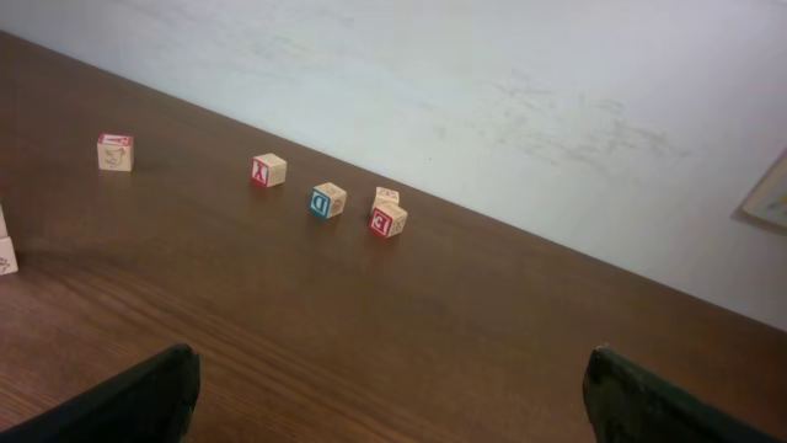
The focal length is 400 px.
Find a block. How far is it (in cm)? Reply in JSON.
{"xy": [328, 196], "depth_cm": 46.7}
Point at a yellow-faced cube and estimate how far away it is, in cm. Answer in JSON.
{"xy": [386, 196], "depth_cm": 51.0}
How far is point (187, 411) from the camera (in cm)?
9.0
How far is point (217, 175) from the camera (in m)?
0.49
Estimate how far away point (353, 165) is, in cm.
64.9
